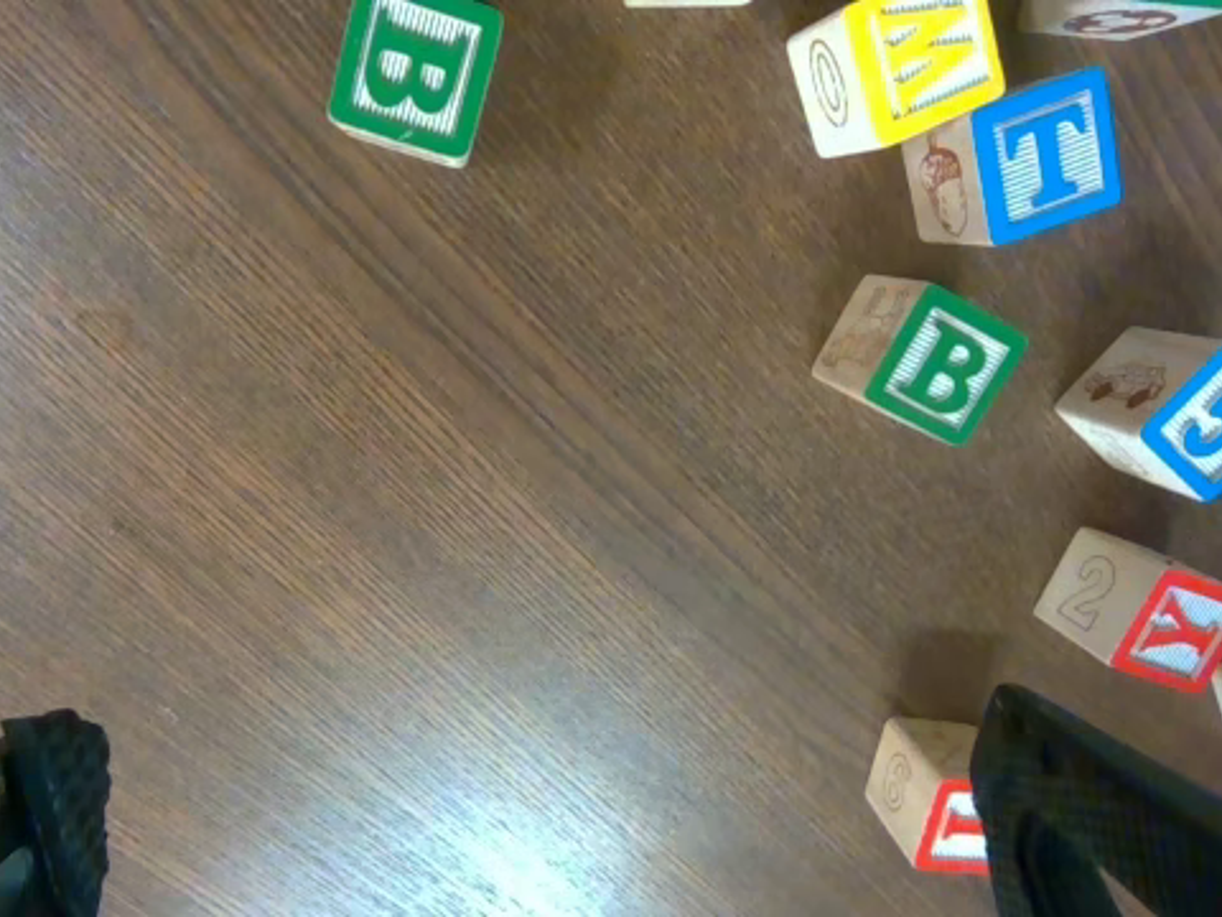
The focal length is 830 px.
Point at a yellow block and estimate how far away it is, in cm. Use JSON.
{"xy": [925, 39], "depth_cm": 17.2}
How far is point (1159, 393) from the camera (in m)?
0.203
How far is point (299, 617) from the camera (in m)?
0.233
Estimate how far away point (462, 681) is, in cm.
24.2
